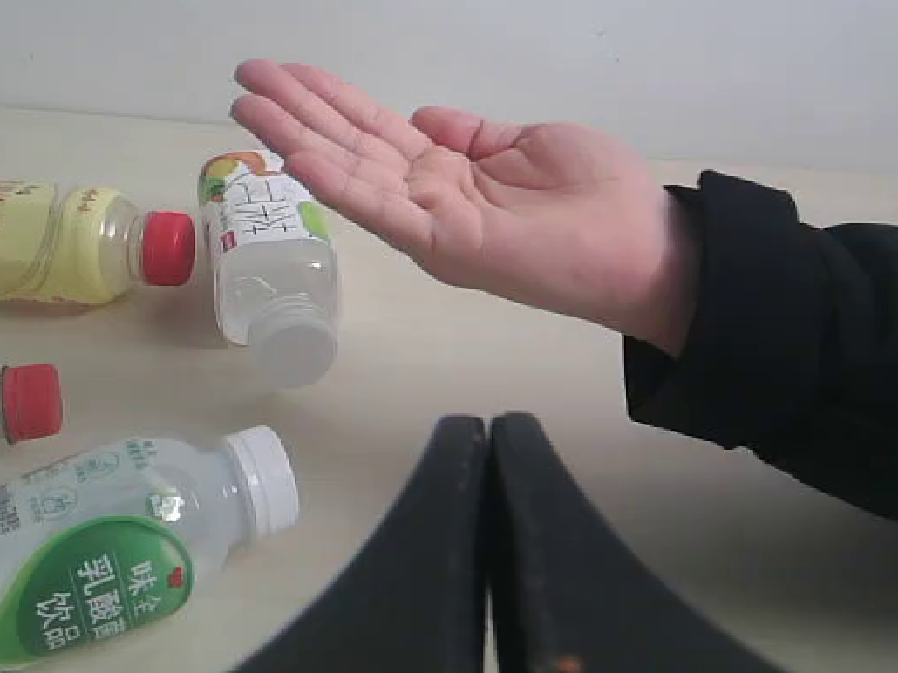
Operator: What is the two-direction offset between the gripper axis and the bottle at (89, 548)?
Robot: left by 12.0 cm / down by 11.1 cm
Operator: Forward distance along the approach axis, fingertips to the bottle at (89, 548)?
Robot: about 12.1 cm
